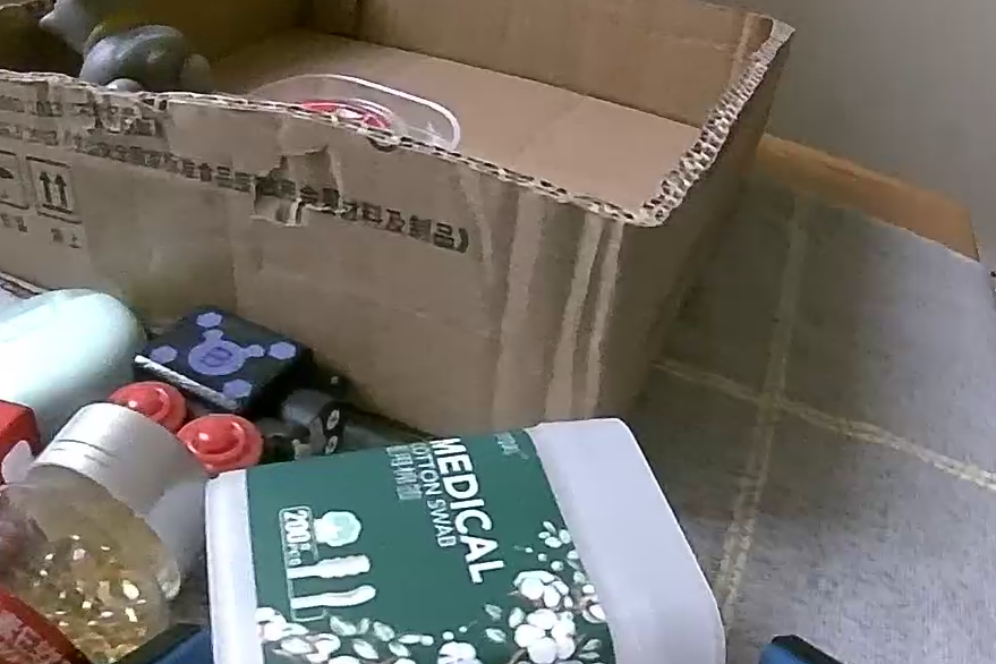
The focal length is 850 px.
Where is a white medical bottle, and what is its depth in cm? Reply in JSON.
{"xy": [451, 613], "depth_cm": 13.2}
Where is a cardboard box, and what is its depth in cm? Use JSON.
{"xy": [502, 280], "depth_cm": 16.9}
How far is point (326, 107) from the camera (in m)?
0.33
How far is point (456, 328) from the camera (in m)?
0.18
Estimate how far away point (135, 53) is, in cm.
24.3
